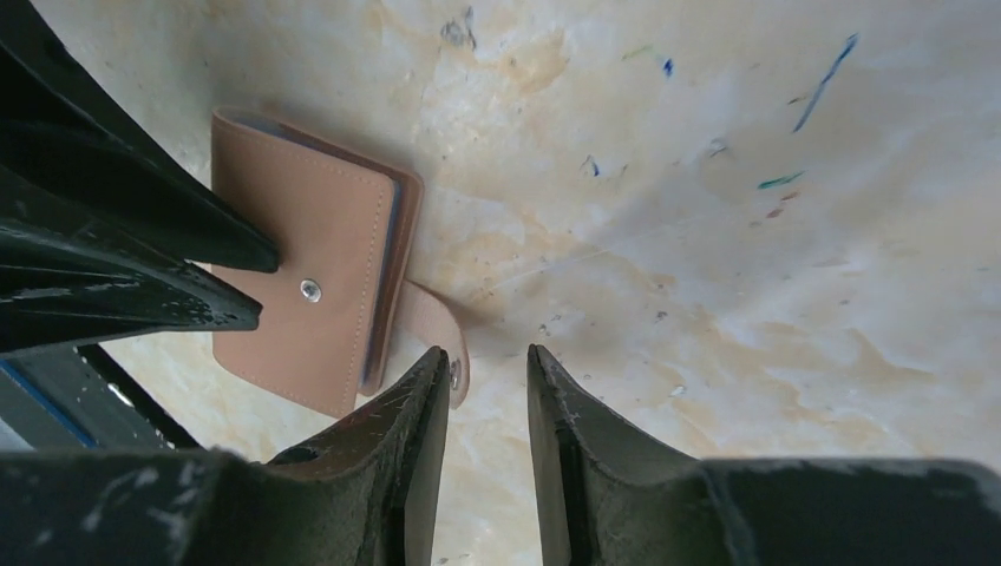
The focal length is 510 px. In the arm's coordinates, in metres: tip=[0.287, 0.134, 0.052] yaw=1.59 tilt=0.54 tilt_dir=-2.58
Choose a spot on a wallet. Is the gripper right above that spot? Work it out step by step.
Wallet: at (321, 197)
Spot straight below the gripper: (521, 300)
Gap right in the image ≈ -0.065 m
Gap up in the image ≈ 0.036 m
Image right, in the arm's axes = (cos(yaw), sin(yaw)) = (cos(1.59), sin(1.59)) = (-0.019, 1.000)
Image up, in the arm's axes = (-sin(yaw), cos(yaw)) = (-1.000, -0.019)
Move = gap right · image right + gap up · image up = -0.065 · (-0.019, 1.000) + 0.036 · (-1.000, -0.019) = (-0.035, -0.066) m
Goal = tip + move = (0.287, 0.134) + (-0.035, -0.066) = (0.252, 0.068) m
Length of the move = √((-0.035)² + (-0.066)²) = 0.075 m
Lined up (within 0.02 m)? 0.075 ≥ 0.02, so no
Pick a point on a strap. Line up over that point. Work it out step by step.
Strap: at (425, 317)
Spot straight below the gripper: (521, 300)
Gap right in the image ≈ -0.037 m
Gap up in the image ≈ -0.011 m
Image right, in the arm's axes = (cos(yaw), sin(yaw)) = (cos(1.59), sin(1.59)) = (-0.019, 1.000)
Image up, in the arm's axes = (-sin(yaw), cos(yaw)) = (-1.000, -0.019)
Move = gap right · image right + gap up · image up = -0.037 · (-0.019, 1.000) + (-0.011) · (-1.000, -0.019) = (0.012, -0.037) m
Goal = tip + move = (0.287, 0.134) + (0.012, -0.037) = (0.299, 0.097) m
Length of the move = √(0.012² + (-0.037)²) = 0.039 m
Lined up before moving (within 0.02 m)? 0.039 ≥ 0.02, so no
